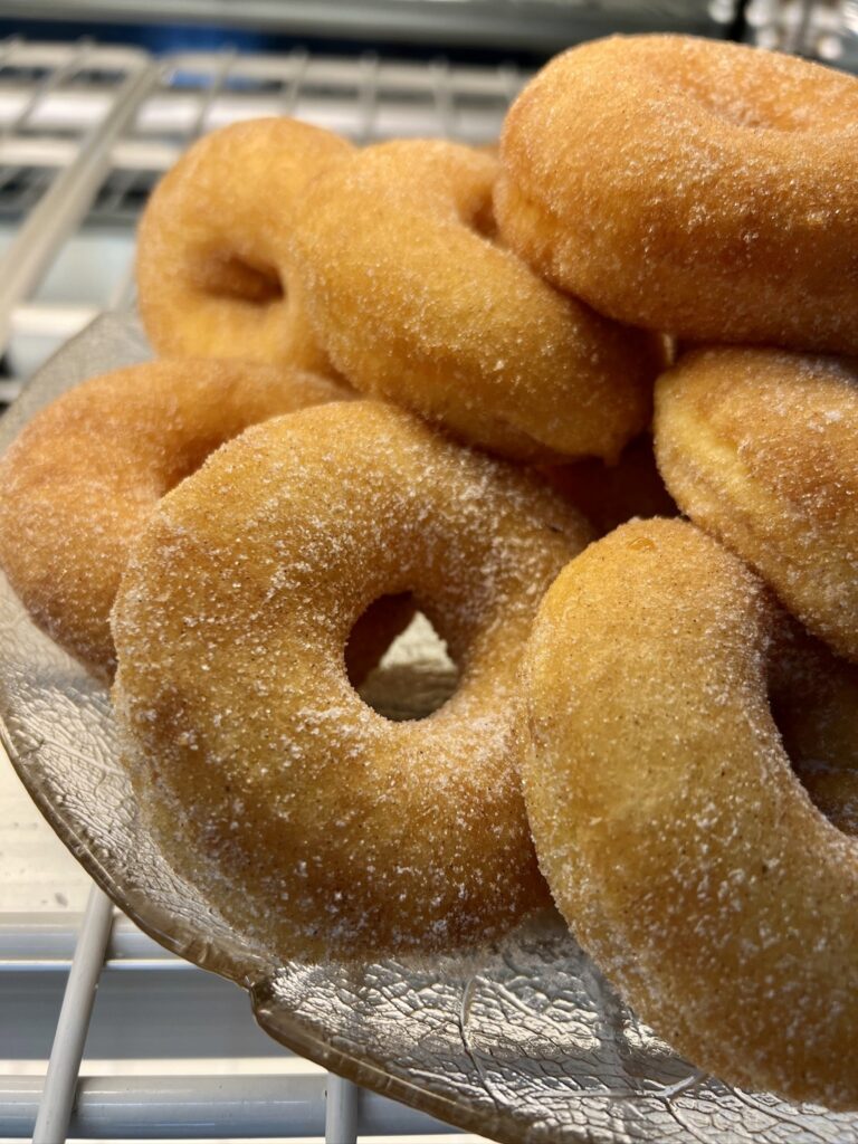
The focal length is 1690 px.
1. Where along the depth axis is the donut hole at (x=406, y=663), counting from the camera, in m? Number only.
0.317
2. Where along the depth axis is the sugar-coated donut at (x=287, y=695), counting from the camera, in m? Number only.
0.246
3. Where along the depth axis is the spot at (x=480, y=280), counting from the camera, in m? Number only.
0.269
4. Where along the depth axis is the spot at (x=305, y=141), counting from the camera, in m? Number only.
0.330
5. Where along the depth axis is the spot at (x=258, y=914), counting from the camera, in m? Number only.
0.240
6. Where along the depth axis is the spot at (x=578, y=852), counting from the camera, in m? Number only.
0.231
